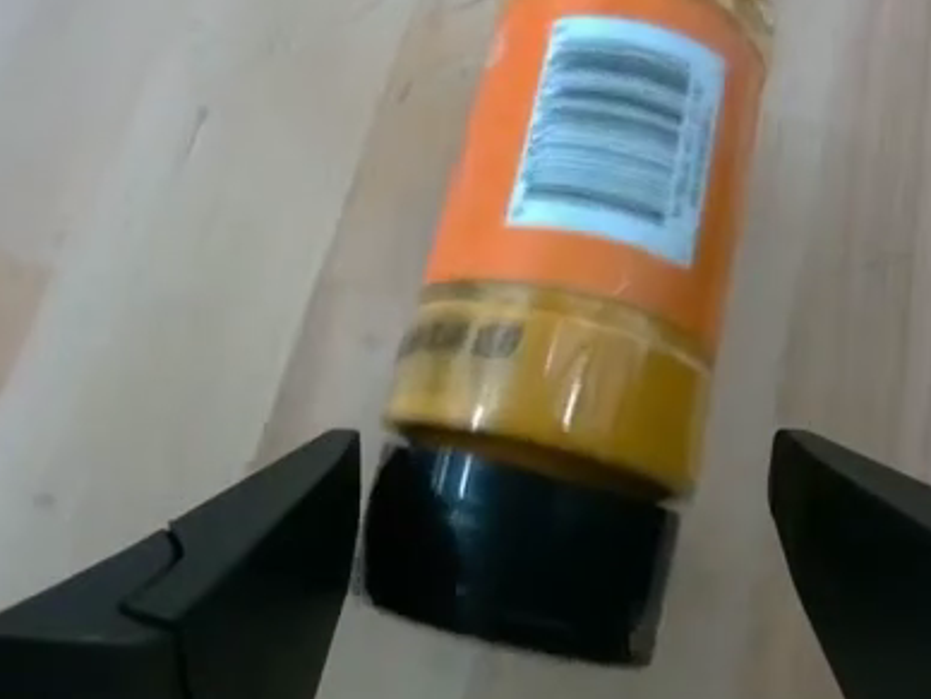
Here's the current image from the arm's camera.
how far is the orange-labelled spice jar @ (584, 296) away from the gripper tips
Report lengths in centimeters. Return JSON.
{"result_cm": 2.6}
